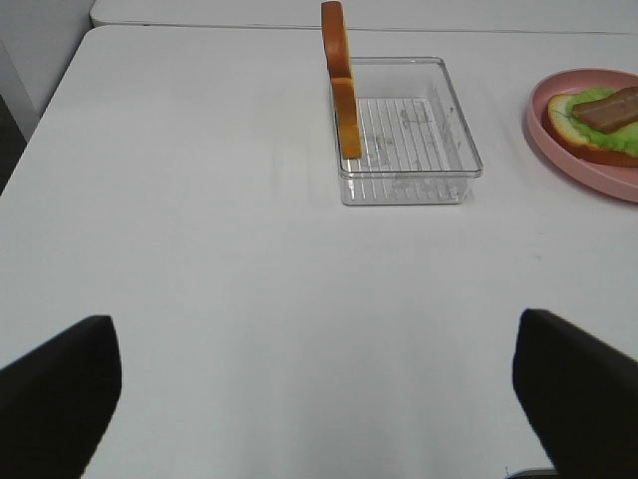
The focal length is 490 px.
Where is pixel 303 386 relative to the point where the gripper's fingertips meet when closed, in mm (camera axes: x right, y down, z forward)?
(-10, 93, 243)

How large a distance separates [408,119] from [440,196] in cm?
13.1

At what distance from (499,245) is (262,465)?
27.9cm

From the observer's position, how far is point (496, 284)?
429 mm

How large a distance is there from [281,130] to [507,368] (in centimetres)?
33.3

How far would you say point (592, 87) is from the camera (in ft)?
1.96

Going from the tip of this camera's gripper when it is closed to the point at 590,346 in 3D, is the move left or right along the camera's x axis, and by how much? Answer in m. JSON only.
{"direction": "right", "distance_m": 0.054}

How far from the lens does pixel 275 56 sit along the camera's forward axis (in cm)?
64.8

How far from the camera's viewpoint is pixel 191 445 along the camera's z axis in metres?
0.34

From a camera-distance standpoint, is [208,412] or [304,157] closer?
[208,412]

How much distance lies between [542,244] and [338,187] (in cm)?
20.0

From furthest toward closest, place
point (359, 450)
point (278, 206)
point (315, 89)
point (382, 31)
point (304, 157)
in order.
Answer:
point (382, 31) → point (315, 89) → point (304, 157) → point (278, 206) → point (359, 450)

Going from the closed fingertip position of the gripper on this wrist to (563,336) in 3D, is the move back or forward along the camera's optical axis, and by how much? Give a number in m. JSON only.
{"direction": "back", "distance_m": 0.019}

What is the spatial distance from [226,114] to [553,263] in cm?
37.6

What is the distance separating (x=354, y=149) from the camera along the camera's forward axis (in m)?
0.51

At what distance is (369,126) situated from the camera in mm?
563

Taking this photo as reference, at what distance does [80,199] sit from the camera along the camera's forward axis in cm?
47.5

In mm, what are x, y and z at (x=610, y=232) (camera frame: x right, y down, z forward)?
(279, 14, 472)

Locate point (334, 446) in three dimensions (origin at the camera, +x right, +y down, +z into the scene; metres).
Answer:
(0.012, 0.156, 0.337)

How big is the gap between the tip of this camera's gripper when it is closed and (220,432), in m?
0.26

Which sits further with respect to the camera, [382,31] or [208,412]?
[382,31]

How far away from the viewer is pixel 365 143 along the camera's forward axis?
1.785 feet

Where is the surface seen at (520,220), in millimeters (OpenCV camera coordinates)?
(197, 2, 478)

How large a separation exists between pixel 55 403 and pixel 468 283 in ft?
1.25

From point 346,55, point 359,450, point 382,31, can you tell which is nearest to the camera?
point 359,450

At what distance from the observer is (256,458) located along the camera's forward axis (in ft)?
1.09

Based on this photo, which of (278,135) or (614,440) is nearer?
(614,440)
